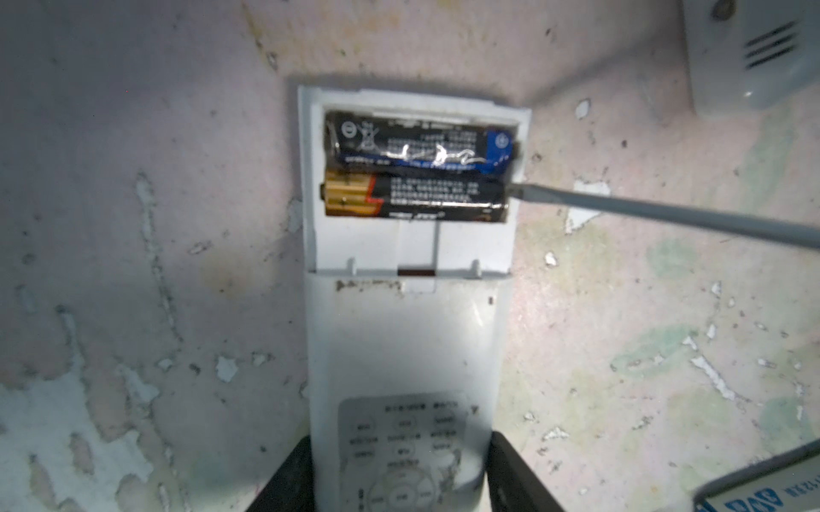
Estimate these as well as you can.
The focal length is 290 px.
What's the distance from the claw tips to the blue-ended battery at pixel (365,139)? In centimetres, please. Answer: 8.6 centimetres.
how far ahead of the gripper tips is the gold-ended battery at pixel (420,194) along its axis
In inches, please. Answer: 0.2 inches.
